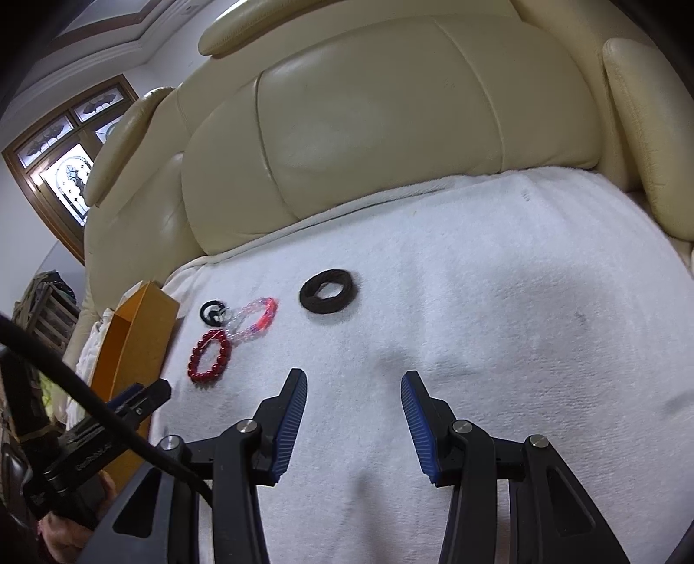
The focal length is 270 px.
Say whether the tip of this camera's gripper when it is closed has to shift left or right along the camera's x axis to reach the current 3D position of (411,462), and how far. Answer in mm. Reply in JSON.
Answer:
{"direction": "right", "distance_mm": 32}

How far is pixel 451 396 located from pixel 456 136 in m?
0.264

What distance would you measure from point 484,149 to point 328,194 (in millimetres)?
192

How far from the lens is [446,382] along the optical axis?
14.6 centimetres

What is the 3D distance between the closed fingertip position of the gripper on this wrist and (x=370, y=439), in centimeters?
4.6

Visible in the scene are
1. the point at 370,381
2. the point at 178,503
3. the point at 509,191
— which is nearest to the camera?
the point at 178,503

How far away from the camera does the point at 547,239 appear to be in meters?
0.167

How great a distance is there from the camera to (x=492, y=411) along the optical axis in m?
0.123

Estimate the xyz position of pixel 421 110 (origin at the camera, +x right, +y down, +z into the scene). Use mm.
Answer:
(76, -215, 228)

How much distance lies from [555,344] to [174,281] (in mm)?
550

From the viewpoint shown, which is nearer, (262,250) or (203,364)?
(203,364)

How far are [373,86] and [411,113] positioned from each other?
2.26 inches

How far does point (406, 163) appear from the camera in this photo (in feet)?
0.864

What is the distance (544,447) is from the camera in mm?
61

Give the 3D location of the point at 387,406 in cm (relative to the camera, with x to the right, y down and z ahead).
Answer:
(2.1, 6.0, 15.3)

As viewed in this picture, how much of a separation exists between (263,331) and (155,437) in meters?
0.193

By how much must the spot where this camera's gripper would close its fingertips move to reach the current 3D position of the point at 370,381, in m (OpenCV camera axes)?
(0.011, 0.012, 0.038)

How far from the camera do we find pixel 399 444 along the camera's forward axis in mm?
136

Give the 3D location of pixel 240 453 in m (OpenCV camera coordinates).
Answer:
(-0.033, 0.043, 0.065)

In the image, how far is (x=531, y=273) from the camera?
0.158 meters

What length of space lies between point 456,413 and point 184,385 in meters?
0.259

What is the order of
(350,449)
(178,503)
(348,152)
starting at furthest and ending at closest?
(348,152), (350,449), (178,503)

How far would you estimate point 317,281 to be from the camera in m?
0.229

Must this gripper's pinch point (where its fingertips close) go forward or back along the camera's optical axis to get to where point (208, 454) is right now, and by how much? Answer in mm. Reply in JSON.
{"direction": "back", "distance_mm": 61}

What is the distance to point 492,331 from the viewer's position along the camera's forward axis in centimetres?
15.0

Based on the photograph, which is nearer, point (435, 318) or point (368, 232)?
point (435, 318)

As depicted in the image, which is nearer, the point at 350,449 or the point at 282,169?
the point at 350,449
